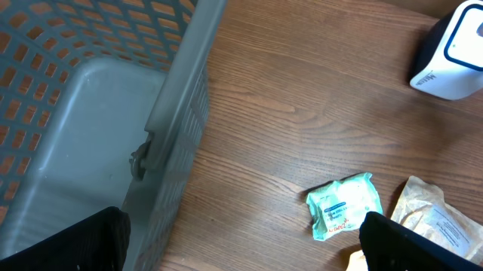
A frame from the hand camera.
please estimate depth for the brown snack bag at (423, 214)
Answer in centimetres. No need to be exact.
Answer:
about 36 cm
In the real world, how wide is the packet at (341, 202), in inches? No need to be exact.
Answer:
about 4 in
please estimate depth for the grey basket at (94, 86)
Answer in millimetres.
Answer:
about 399 mm
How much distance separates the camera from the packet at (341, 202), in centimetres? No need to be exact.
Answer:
about 37 cm
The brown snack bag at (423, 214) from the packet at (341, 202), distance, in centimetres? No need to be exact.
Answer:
about 12 cm
